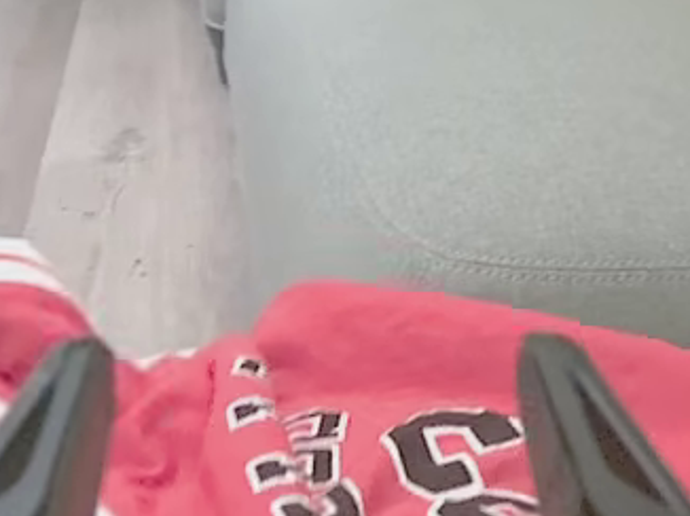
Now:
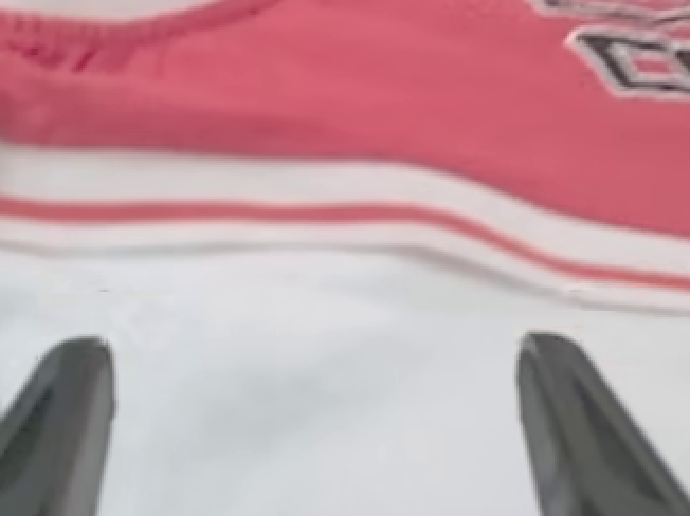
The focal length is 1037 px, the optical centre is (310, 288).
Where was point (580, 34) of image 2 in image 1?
out of view
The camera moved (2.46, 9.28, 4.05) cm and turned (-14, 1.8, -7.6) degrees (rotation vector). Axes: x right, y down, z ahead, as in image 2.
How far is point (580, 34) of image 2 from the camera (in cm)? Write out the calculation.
Same point in image 1: out of view, so can't triangulate
Depth by eye ≈ 24.4 cm
